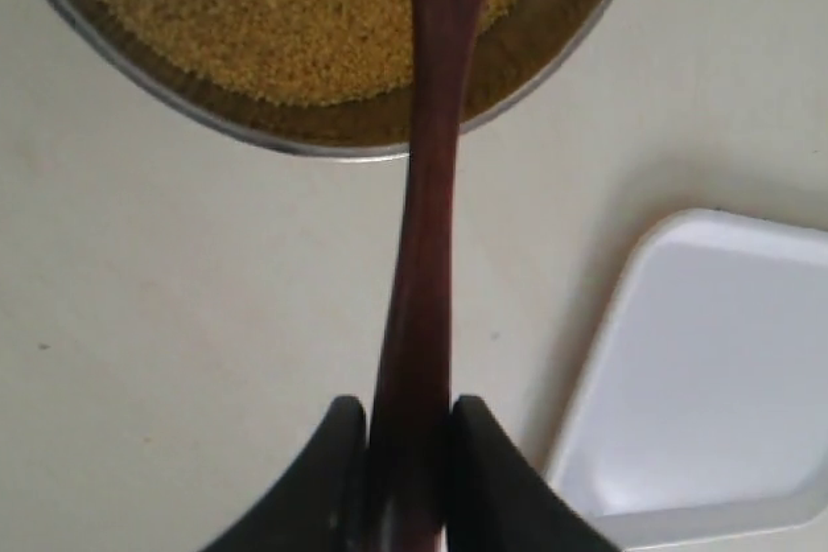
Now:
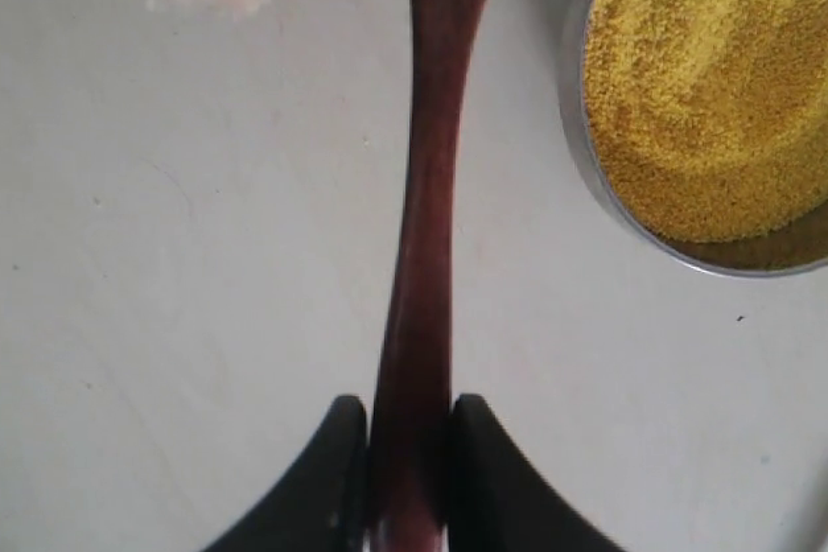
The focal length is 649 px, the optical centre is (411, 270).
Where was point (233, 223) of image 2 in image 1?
out of view
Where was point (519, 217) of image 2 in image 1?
[77, 92]
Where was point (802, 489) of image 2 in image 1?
[538, 355]
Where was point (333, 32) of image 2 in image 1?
out of view
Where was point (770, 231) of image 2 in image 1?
hidden
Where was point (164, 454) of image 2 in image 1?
out of view
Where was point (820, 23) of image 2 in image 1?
out of view
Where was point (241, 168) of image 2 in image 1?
out of view
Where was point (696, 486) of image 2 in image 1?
hidden
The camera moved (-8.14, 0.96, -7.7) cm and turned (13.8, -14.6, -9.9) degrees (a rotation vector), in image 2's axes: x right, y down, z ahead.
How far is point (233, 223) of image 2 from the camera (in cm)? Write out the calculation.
Same point in image 1: out of view, so can't triangulate
Depth by eye ~ 26.3 cm
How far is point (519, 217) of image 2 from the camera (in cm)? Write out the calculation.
Same point in image 1: (77, 92)
Lens distortion: small
Corrected for the turn = (77, 92) rotated by (-13.8, 14.6, 9.9) degrees = (292, 226)
Shift in x = 292 - 519 = -227 px
Pixels from centre = 292 - 411 = -119 px
Depth = (focal length * move right - pixels from centre * move ahead) / shift = (649 * (-8.14) - (-119) * (-7.7)) / (-227) = (-5282.86 - 916.3) / (-227) = -6199.16 / (-227) = 27.3 cm
